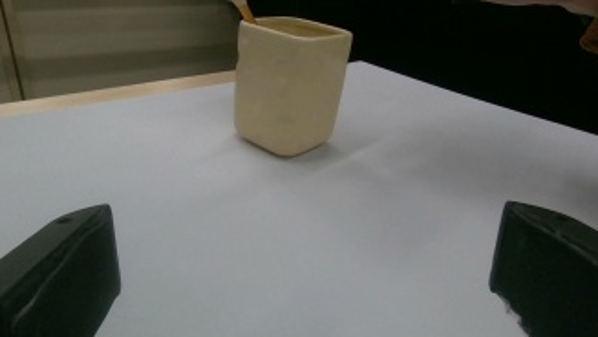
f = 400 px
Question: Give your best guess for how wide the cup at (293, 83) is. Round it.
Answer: around 10 centimeters

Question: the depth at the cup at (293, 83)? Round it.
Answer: around 33 centimeters

